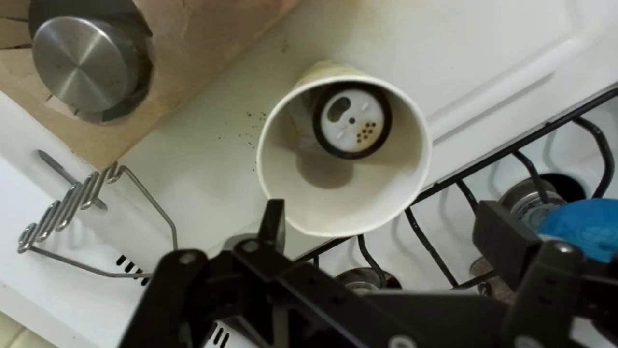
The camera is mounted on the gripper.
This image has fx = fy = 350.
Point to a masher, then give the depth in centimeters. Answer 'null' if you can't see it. (x=72, y=207), 26.5 cm
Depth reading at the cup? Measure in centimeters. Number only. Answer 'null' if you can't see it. 21.5
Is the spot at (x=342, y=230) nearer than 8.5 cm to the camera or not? no
